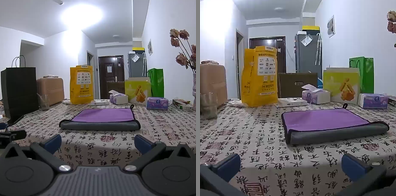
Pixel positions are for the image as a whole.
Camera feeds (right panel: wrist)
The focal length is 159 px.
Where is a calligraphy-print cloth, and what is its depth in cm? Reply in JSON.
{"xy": [254, 135], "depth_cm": 41.4}
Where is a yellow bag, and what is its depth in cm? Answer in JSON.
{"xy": [260, 78], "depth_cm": 74.6}
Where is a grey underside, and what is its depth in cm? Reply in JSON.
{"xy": [331, 134], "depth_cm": 36.9}
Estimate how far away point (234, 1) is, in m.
2.808
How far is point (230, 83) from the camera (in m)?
3.160
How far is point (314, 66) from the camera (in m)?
3.316
